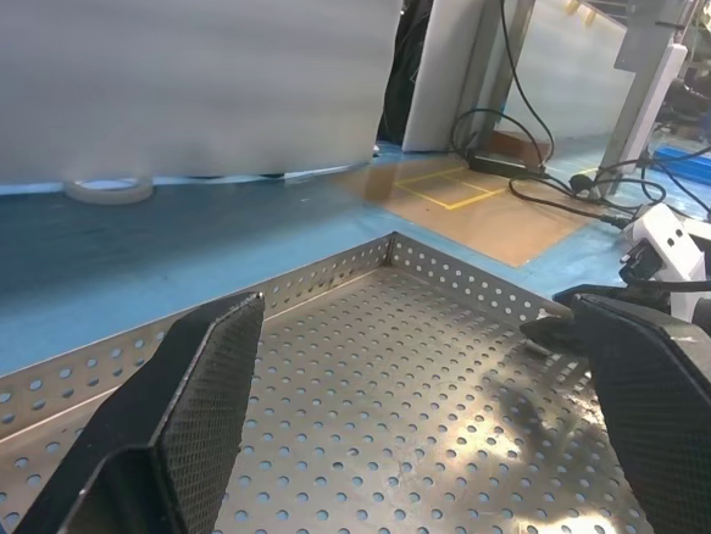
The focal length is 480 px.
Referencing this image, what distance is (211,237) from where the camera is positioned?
0.520 m

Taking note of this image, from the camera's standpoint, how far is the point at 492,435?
321 mm

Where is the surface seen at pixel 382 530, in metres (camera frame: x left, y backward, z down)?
(-0.014, -0.249, 0.137)

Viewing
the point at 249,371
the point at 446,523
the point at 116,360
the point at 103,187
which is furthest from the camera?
the point at 103,187

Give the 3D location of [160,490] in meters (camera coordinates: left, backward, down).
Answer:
(0.025, -0.062, 0.029)

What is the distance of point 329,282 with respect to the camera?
1.516 ft

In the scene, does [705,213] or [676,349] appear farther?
[705,213]

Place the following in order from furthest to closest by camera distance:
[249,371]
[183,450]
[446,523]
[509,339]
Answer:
[509,339] → [446,523] → [249,371] → [183,450]

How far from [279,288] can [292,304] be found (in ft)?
0.078

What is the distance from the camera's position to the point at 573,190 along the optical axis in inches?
37.45

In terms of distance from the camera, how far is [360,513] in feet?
0.838

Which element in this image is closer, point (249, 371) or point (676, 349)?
point (676, 349)

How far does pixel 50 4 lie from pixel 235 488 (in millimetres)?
477

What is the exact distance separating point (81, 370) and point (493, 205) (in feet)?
2.219

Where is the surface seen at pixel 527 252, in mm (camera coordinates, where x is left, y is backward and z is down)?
(-233, -639, -20)

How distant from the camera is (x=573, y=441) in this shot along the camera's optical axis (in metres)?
0.327

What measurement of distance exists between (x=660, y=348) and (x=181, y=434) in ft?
0.242

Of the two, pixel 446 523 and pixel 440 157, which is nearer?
pixel 446 523

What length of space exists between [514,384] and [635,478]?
12.26 inches

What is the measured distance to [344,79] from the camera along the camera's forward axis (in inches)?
29.35

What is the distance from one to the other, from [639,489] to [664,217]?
31.8cm

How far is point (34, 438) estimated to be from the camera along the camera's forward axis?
261 millimetres

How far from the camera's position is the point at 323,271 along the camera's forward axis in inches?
17.75
